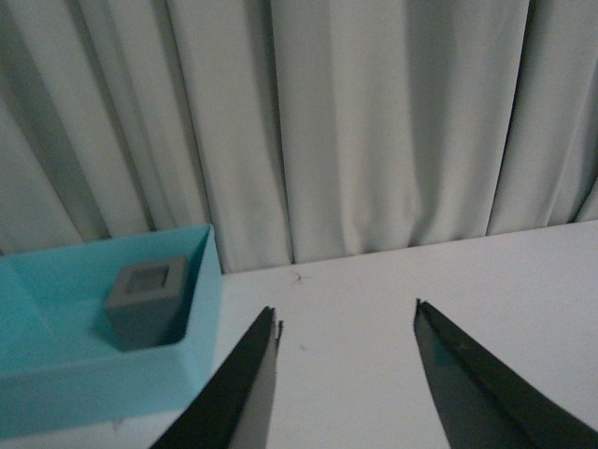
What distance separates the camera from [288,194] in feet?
1.802

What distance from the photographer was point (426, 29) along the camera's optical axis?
44.5 centimetres

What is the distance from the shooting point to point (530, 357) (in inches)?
16.41

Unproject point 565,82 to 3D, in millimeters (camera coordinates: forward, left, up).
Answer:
(472, -341, 187)

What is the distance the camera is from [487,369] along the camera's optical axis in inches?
2.84

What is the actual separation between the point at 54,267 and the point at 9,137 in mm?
195

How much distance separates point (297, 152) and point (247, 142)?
0.069 meters

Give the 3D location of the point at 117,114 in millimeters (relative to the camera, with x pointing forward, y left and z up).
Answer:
(485, 239, 150)

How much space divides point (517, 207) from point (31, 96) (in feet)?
2.322

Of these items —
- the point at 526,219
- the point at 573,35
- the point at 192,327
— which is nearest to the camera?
the point at 192,327

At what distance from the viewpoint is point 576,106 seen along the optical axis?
49.0cm

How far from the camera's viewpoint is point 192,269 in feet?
1.882

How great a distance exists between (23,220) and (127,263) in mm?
150

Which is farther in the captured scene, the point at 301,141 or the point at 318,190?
the point at 318,190

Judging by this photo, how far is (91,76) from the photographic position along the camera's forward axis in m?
0.447

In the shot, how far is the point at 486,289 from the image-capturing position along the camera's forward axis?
0.517 m

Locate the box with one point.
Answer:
(94, 375)

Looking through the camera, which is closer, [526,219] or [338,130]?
[338,130]
